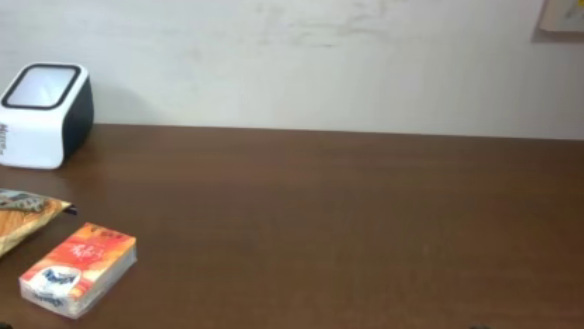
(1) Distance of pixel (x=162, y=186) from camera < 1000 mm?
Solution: yes
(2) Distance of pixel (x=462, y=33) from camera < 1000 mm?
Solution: yes
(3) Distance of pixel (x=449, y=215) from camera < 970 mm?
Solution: yes
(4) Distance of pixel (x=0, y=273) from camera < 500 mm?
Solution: yes
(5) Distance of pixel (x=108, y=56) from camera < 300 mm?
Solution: no
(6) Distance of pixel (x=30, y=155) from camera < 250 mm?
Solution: no
